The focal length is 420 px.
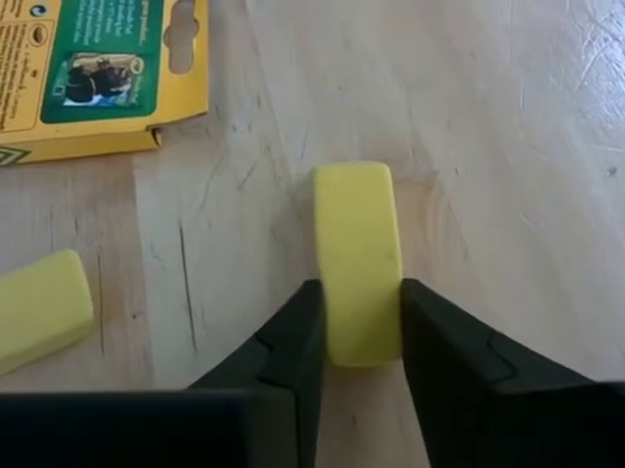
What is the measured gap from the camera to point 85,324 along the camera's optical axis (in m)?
0.106

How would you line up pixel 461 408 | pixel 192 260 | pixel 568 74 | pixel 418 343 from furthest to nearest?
1. pixel 568 74
2. pixel 192 260
3. pixel 418 343
4. pixel 461 408

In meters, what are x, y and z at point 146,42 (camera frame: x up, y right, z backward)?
(0.061, -0.052, -0.135)

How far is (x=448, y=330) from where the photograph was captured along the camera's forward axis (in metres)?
0.078

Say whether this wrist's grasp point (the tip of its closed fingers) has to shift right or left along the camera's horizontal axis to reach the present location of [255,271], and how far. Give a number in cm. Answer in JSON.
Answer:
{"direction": "left", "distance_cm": 3.0}

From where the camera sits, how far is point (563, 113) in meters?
0.135

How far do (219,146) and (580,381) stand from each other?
0.364 ft

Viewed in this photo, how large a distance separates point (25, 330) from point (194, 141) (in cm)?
6.8

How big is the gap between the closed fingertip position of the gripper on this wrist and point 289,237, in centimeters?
3.0

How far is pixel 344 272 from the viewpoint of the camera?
0.107 m

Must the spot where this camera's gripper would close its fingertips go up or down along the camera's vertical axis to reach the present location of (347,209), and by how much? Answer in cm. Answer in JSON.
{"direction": "up", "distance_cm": 2.4}

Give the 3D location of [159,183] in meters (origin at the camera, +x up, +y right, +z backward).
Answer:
(0.015, -0.046, -0.129)

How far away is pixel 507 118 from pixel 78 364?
0.472 ft

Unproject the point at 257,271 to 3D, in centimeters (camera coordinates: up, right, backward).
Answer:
(-1.0, -1.5, -11.8)

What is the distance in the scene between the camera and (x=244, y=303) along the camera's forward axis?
11.5 centimetres

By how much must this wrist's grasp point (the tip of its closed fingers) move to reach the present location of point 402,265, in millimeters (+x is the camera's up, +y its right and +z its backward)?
(9, 11, -9)

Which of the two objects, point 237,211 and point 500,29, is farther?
point 500,29

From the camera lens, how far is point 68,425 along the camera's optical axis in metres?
0.037

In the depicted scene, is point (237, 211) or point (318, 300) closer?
point (318, 300)

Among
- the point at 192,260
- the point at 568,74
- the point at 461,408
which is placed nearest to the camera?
the point at 461,408

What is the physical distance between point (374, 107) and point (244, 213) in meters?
0.055

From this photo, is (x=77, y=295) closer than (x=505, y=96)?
Yes

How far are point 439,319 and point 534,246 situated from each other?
0.179ft

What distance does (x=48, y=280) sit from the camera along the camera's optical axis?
0.351 ft

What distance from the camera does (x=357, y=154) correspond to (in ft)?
0.431

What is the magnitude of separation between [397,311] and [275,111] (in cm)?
7.5

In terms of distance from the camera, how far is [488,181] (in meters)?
0.127
